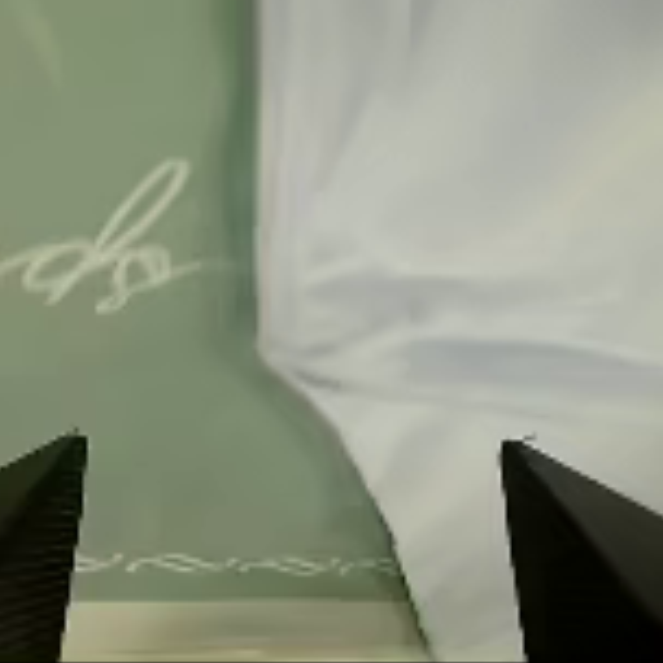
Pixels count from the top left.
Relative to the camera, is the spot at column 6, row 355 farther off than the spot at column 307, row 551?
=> No.
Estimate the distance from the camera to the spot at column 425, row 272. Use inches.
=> 10.4 inches.
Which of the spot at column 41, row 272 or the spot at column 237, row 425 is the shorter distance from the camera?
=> The spot at column 41, row 272.
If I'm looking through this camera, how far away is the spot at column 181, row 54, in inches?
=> 8.1 inches.
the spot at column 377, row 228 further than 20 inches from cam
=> No.
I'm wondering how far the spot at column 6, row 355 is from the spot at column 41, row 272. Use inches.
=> 1.0 inches.
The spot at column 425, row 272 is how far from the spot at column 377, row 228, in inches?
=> 0.8 inches.
